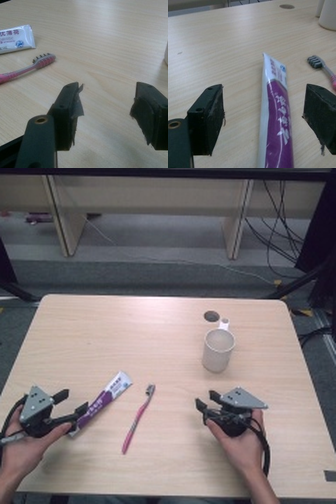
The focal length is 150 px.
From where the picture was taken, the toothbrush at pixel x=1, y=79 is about 8 inches away.
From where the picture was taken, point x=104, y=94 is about 6 inches away.
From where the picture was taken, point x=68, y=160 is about 5 inches away.
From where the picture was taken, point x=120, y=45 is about 9 inches away.
